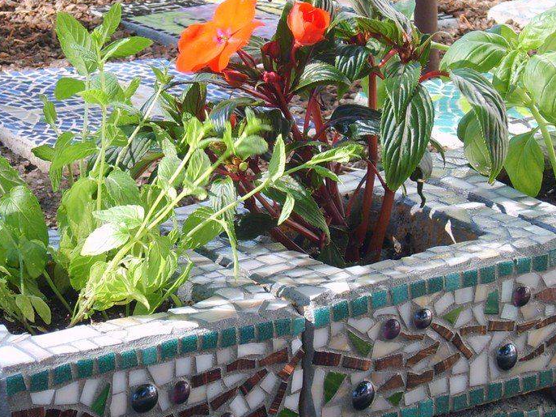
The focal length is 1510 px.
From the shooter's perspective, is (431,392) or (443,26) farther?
(443,26)

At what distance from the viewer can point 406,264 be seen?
2.67m

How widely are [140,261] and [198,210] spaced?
265 millimetres

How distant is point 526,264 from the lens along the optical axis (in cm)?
272

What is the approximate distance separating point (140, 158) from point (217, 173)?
0.49 ft

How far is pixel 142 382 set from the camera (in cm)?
236

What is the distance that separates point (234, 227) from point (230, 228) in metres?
0.34

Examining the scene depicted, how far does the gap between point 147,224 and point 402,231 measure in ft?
2.54

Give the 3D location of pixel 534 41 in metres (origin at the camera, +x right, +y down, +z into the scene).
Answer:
(0.50, -0.33, 2.97)

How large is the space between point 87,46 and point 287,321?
0.62 m

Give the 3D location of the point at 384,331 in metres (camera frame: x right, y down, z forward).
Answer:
(0.18, 0.21, 2.59)

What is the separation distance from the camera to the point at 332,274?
8.63 feet

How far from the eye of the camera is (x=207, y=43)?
101 inches

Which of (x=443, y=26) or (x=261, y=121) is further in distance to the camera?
(x=443, y=26)

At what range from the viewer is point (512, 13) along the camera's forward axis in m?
6.45

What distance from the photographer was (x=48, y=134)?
5014 millimetres

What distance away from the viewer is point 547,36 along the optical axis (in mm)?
2970

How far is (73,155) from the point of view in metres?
2.56

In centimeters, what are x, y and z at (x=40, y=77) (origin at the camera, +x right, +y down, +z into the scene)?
(-91, -50, 575)

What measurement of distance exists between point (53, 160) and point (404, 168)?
1.99 ft
